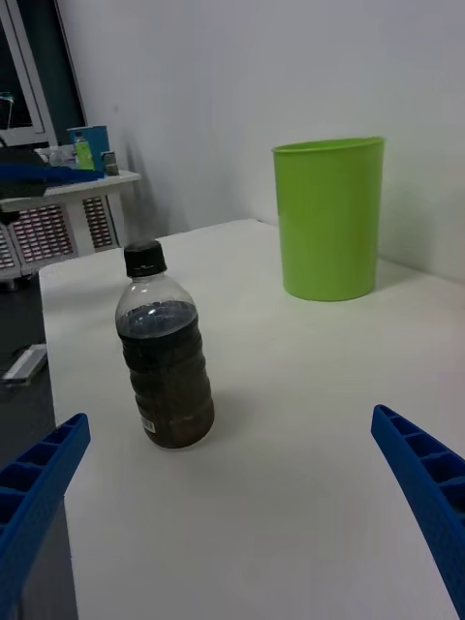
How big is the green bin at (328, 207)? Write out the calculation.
Actual size ≈ 26.3 cm
Opposite edges: (328, 141), (340, 299)
Size in the image = sqrt((340 - 328)^2 + (299 - 141)^2) = 158 px
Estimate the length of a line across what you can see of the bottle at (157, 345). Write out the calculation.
Actual size ≈ 6.4 cm
Opposite edges: (123, 351), (200, 338)
Size in the image = sqrt((200 - 123)^2 + (351 - 338)^2) = 78 px
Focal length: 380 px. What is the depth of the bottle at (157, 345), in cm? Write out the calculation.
Depth = focal length * actual size / size in the image = 380 * 6.4 / 78 = 31.2 cm
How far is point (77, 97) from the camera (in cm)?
309.4
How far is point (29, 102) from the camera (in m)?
3.016
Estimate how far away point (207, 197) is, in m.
1.378
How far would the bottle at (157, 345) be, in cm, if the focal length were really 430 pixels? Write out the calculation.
Depth = focal length * actual size / size in the image = 430 * 6.4 / 78 = 35.3 cm
